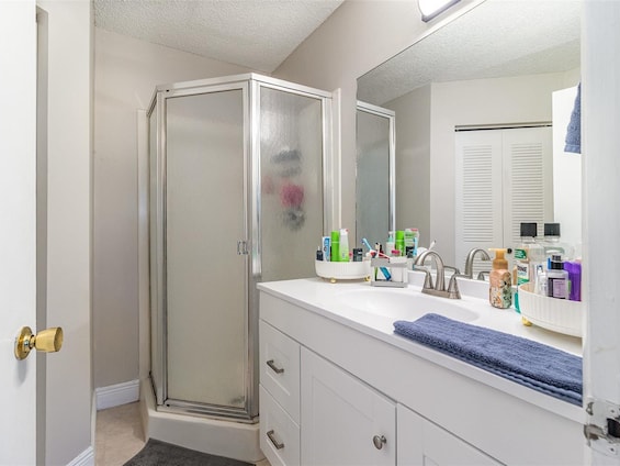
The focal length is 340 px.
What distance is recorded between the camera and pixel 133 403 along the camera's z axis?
2087 mm

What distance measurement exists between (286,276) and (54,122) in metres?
1.19

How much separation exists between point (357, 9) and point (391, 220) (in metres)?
1.08

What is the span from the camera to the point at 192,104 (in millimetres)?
1811

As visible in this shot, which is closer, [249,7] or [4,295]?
[4,295]

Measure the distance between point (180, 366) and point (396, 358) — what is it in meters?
1.49

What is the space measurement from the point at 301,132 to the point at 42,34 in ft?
3.75

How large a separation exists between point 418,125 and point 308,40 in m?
1.17

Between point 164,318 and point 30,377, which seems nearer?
point 30,377

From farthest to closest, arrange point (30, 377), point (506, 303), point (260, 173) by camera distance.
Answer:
1. point (260, 173)
2. point (506, 303)
3. point (30, 377)

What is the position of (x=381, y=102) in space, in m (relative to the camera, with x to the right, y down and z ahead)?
(0.33, -0.60, 1.56)

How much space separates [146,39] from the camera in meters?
2.14

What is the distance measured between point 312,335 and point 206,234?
3.34 ft

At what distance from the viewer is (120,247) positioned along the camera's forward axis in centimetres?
209

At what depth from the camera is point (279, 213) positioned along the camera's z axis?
1.78 m

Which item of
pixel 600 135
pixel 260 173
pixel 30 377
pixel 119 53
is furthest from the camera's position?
pixel 119 53

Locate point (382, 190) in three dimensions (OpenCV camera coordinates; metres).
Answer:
(0.34, -0.20, 1.58)

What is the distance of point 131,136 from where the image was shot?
2.12m

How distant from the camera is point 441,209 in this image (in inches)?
49.9

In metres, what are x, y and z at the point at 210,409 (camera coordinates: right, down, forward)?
(-0.52, 0.91, 1.74)

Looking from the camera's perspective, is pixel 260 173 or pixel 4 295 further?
pixel 260 173

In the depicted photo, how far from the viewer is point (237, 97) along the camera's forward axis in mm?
1720

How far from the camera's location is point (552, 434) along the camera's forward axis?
1.55ft
